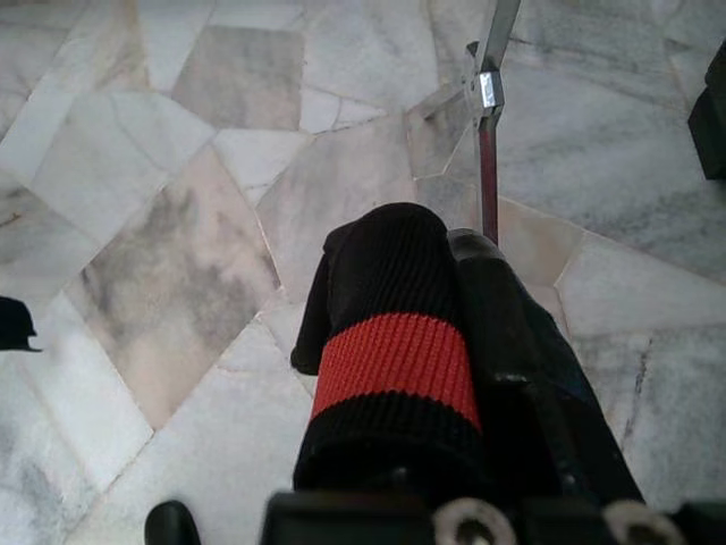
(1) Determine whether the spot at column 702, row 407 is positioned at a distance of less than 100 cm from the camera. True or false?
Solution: True.
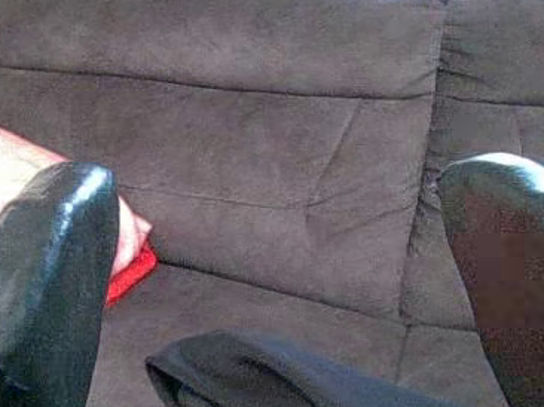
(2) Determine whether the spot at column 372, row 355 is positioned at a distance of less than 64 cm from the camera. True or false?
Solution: False.
